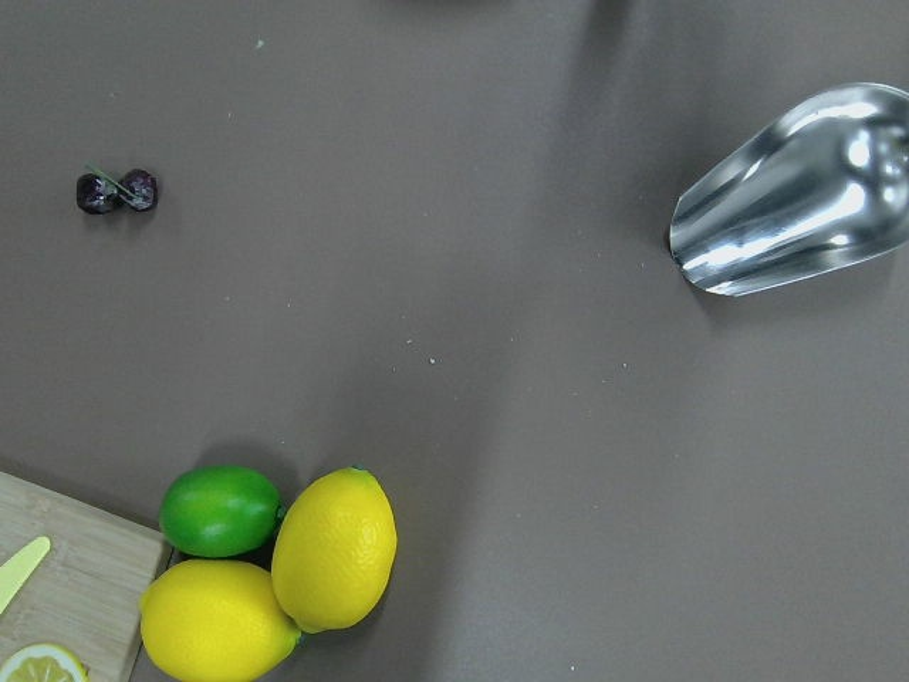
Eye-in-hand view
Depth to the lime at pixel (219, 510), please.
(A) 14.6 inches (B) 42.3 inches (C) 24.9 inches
(A)
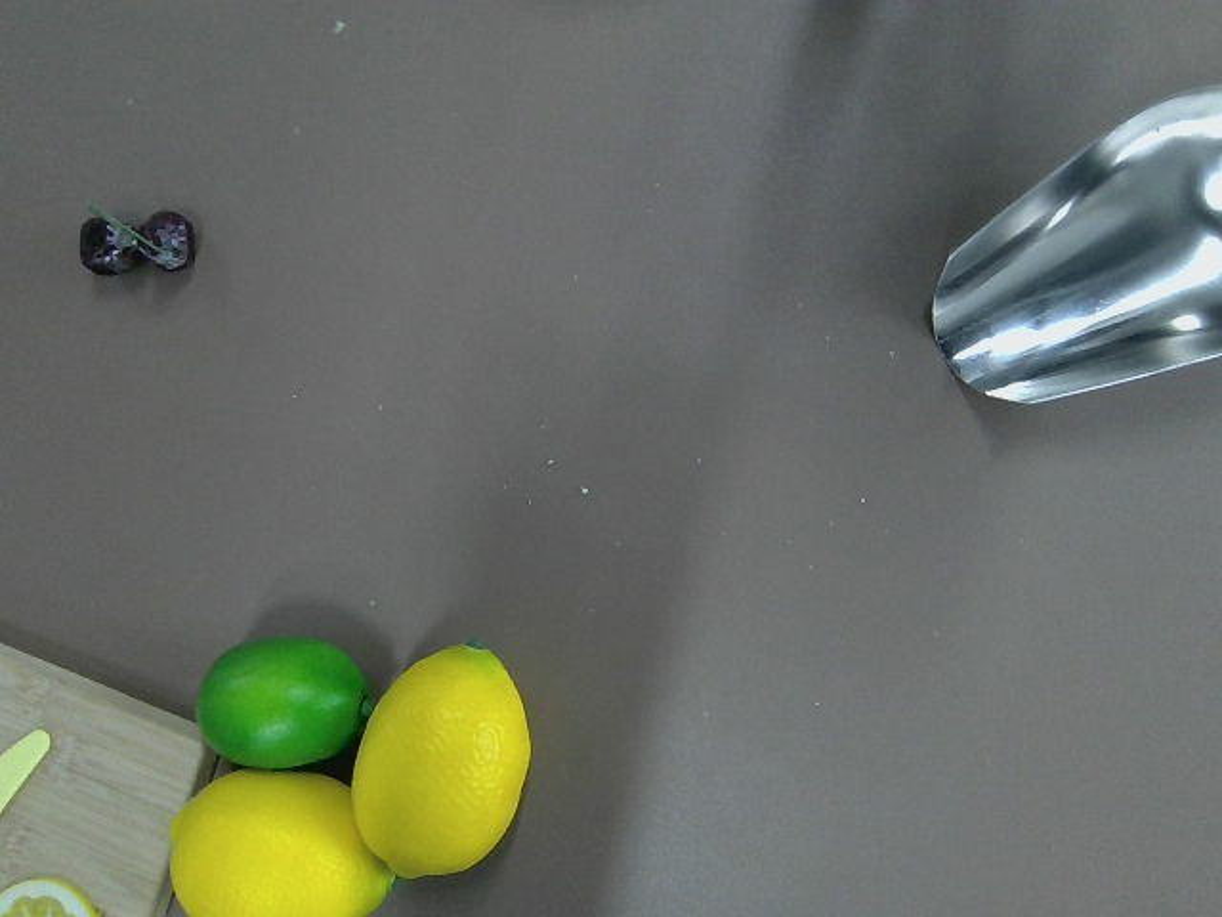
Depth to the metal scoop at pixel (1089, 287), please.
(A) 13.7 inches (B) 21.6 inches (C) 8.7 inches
(A)
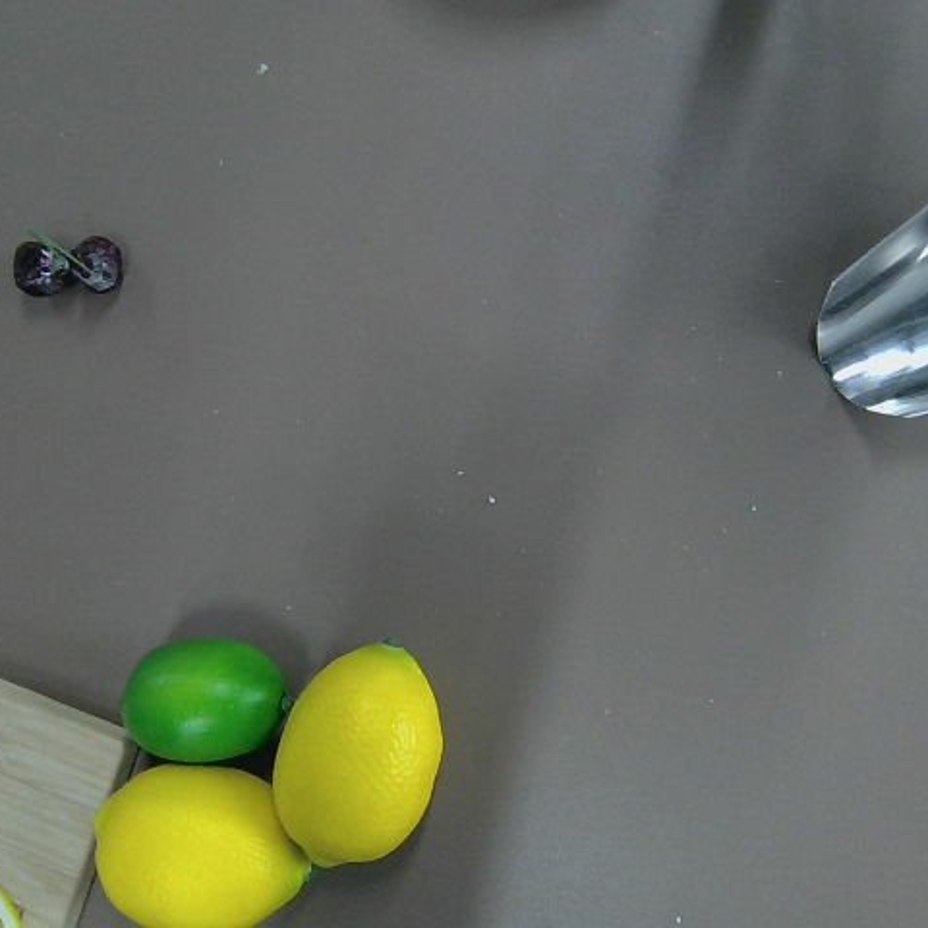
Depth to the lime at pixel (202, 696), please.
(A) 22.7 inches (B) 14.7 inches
(B)
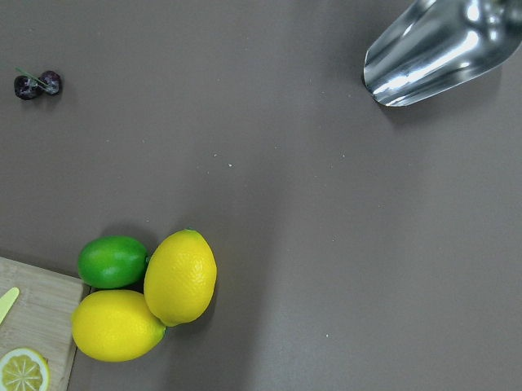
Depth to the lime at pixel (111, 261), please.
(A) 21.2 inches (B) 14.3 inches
(B)
